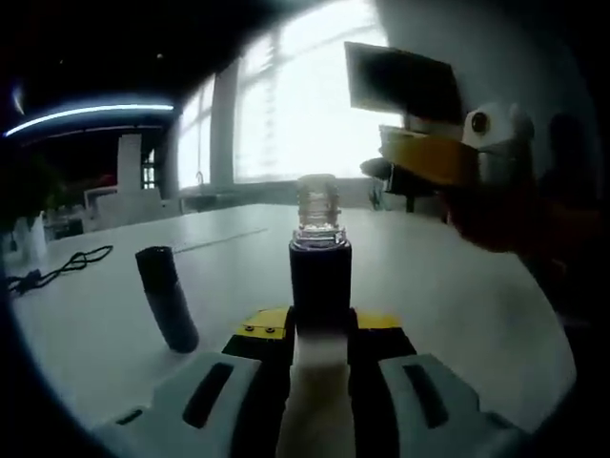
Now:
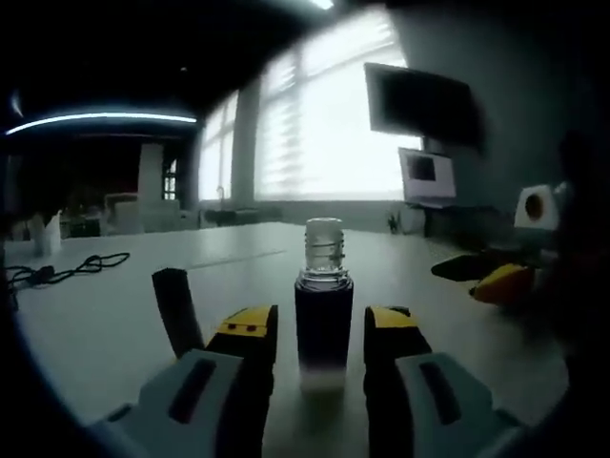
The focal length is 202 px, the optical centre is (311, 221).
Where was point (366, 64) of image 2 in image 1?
[346, 43]
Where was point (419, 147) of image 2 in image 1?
[400, 125]
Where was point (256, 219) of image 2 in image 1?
[237, 202]
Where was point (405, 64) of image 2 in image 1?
[385, 43]
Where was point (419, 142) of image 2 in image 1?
[400, 120]
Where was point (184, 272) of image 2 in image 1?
[169, 249]
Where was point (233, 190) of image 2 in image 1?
[212, 175]
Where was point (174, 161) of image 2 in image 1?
[152, 151]
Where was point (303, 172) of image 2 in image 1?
[283, 153]
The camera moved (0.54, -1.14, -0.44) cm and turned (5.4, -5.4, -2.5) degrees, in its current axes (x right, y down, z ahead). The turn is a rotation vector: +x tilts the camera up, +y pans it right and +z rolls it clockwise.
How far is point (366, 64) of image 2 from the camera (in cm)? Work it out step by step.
In image 1: (346, 43)
Lens distortion: too large to triangulate
Depth by eye ≈ 72.5 cm
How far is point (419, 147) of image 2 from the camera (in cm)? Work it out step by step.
In image 1: (400, 125)
Lens distortion: too large to triangulate
Depth by eye ≈ 104.5 cm
